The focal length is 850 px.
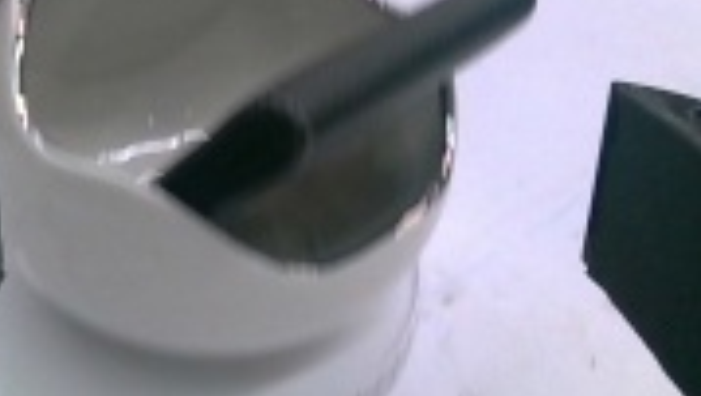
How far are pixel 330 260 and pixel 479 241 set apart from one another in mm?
135

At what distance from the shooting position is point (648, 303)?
10.1cm

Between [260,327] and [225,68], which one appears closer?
[260,327]

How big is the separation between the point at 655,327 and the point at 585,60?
0.385 m

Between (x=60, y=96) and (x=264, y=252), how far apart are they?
94 millimetres

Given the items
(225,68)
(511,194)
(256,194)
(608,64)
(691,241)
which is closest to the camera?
(691,241)

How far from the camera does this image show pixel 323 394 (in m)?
0.244

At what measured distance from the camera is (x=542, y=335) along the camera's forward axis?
0.974ft

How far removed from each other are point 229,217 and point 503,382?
0.130 meters

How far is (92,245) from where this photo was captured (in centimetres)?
19.1

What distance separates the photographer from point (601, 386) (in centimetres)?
28.4

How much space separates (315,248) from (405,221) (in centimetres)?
2.4

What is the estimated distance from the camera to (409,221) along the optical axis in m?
0.217

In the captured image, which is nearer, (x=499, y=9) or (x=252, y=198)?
(x=252, y=198)

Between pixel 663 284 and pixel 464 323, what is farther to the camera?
pixel 464 323

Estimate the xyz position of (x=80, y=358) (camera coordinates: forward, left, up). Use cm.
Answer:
(23.6, 7.7, -4.5)

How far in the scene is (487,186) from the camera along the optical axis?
0.360m

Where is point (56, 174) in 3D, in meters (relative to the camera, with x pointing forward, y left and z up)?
(0.182, 0.065, 0.005)

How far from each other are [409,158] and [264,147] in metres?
0.094

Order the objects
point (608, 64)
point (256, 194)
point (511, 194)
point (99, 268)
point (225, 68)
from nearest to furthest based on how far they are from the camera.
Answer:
point (256, 194) < point (99, 268) < point (225, 68) < point (511, 194) < point (608, 64)

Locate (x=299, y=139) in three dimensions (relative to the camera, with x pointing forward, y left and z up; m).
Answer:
(0.158, 0.010, 0.011)

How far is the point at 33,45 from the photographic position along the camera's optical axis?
222 mm

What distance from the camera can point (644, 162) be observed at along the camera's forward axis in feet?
0.330
